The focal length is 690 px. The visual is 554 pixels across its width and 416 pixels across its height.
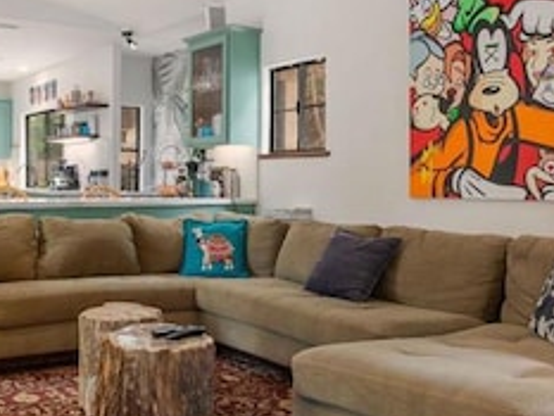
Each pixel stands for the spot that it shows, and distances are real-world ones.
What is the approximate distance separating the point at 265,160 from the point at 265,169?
0.08 m

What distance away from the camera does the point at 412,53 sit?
4741 millimetres

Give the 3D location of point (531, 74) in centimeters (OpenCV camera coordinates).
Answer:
(135, -74, 415)

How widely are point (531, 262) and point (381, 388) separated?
139 cm

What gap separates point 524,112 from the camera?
165 inches

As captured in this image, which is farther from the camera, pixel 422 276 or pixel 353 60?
pixel 353 60

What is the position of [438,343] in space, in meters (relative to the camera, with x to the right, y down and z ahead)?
(0.59, 0.52, 2.82)

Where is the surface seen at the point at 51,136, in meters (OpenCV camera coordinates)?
(-3.07, -0.97, 8.93)

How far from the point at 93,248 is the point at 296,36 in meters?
2.51

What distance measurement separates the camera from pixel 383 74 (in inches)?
195

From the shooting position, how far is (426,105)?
4.65 meters

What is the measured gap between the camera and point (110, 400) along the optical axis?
2.53 metres

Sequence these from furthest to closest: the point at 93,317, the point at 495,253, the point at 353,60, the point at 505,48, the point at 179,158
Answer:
the point at 179,158, the point at 353,60, the point at 505,48, the point at 495,253, the point at 93,317

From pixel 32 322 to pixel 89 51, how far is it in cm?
509

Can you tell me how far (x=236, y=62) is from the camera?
584 cm

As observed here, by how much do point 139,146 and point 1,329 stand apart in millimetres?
4681

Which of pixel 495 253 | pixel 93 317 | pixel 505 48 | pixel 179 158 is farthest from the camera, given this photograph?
pixel 179 158

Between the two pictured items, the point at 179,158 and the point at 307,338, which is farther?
the point at 179,158

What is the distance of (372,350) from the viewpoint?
2602 mm

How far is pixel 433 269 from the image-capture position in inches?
146

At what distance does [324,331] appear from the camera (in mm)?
3339

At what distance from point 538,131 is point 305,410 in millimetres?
2282

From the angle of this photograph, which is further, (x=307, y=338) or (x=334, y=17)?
(x=334, y=17)
